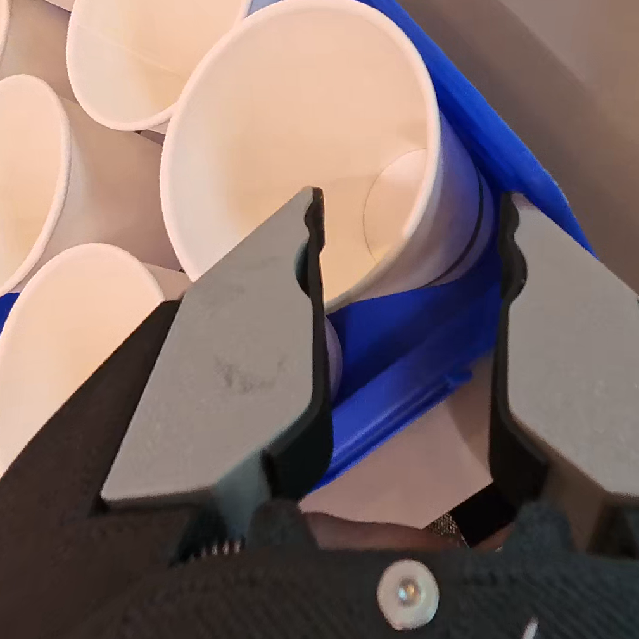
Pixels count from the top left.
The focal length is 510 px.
How far into the scene is the surface at x=59, y=82, counting from the camera? (in m) Number only. -> 0.253
How far into the scene is the surface at x=321, y=637, counting from the camera? (in m) Number only. -> 0.053
How far into the scene is the surface at x=340, y=37, counting from the camera? (in m) Number only. -> 0.134
